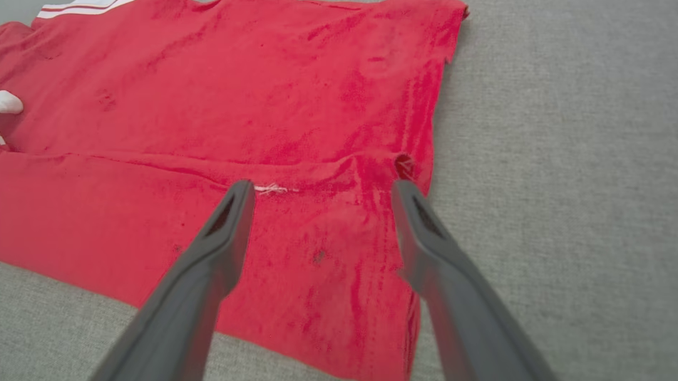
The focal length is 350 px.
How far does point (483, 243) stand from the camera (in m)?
0.161

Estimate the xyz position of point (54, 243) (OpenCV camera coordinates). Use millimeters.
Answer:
(-164, 31, 190)

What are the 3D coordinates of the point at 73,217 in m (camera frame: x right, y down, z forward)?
(-0.156, 0.016, 0.194)

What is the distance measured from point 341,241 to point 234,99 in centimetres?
12.5

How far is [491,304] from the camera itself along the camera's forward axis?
0.070m

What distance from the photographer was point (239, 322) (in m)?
0.155

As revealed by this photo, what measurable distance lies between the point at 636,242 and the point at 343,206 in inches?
4.98

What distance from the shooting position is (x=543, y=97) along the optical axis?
19.4 centimetres

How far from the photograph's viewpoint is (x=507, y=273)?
0.155 m

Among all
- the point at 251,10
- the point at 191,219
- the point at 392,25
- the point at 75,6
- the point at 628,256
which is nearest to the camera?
the point at 628,256

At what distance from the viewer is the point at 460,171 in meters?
0.178

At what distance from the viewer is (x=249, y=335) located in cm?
15.2

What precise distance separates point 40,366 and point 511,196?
0.821 ft

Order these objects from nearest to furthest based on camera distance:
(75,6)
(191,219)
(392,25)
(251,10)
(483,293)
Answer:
(483,293), (191,219), (392,25), (251,10), (75,6)

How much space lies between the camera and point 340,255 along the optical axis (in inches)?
6.32

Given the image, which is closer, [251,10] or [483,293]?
[483,293]

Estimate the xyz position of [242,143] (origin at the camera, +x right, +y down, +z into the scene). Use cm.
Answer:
(-5.8, -2.8, 20.3)

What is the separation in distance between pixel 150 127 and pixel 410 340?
0.200 meters

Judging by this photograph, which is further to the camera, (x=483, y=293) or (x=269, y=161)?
(x=269, y=161)

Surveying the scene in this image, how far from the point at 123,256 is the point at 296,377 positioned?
10.9 cm

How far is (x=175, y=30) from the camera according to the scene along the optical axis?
0.279 m

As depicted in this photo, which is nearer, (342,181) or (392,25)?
(342,181)

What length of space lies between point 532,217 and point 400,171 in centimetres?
6.3
